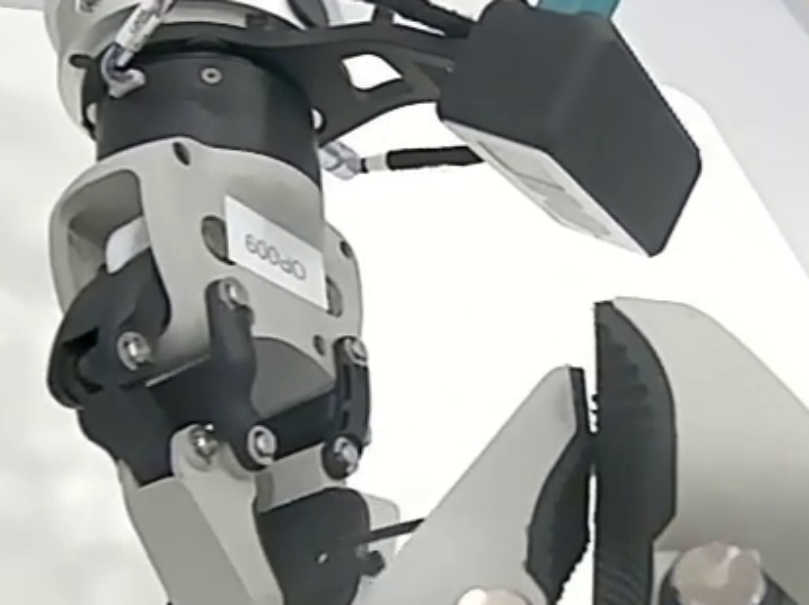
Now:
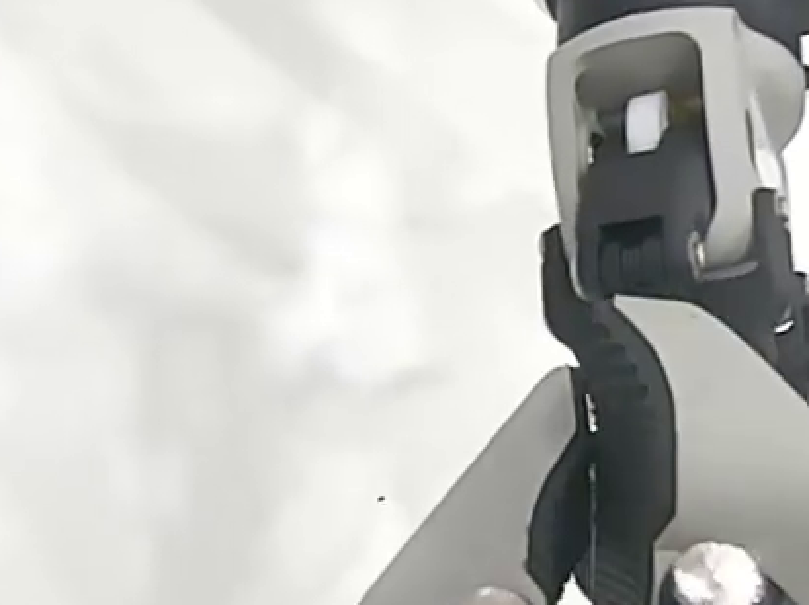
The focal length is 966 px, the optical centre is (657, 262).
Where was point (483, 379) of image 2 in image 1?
hidden
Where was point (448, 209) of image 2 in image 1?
hidden
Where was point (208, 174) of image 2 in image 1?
out of view
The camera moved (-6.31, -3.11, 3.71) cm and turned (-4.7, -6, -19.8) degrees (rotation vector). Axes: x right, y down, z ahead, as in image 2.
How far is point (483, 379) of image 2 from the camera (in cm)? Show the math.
In image 1: hidden, so can't triangulate
Depth by eye ≈ 38.0 cm
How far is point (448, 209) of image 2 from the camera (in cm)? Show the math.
In image 1: hidden, so can't triangulate
Depth by eye ≈ 39.6 cm
